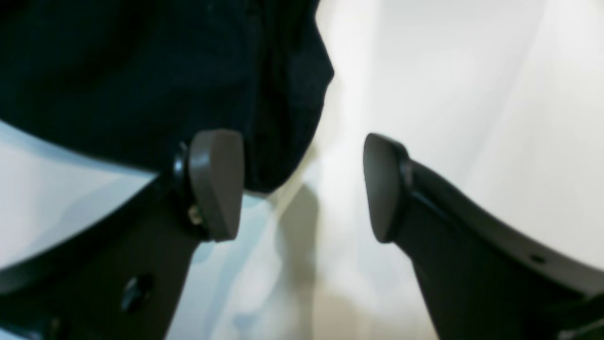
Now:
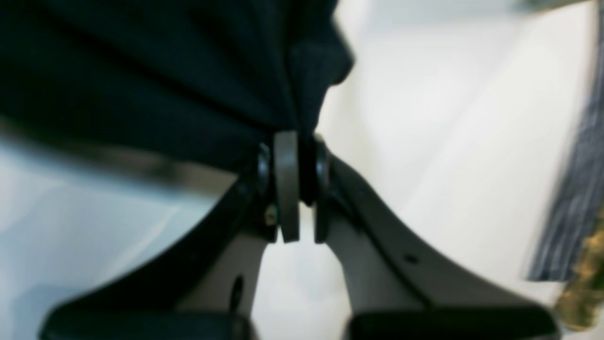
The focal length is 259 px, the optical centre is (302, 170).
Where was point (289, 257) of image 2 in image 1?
[345, 247]
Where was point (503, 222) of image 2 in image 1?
[594, 177]
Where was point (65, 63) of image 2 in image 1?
[69, 50]
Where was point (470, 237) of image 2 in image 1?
[556, 200]
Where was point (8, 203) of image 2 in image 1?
[35, 220]
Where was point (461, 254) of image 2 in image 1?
[548, 221]
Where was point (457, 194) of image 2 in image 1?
[534, 150]
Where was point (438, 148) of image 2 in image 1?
[504, 96]
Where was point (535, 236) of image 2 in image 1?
out of view
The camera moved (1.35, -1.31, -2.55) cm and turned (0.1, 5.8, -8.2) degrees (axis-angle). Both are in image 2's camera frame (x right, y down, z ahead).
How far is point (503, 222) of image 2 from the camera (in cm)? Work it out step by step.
In image 1: (594, 177)
Lens distortion: too large to triangulate
Estimated depth ~ 25.6 cm
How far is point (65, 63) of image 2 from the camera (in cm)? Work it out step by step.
In image 1: (69, 50)
Lens distortion: small
Without the rotation = (69, 50) rotated by (-0.1, -5.8, 8.2) degrees = (40, 1)
Shift in y = 1 - 63 = -62 px
Pixels from centre = 1 - 170 = -169 px
Depth = (focal length * move down - pixels from centre * move ahead) / shift = (259 * (-1.31) - (-169) * (-2.55)) / (-62) = (-339.29 - 430.95) / (-62) = -770.24 / (-62) = 12.4 cm
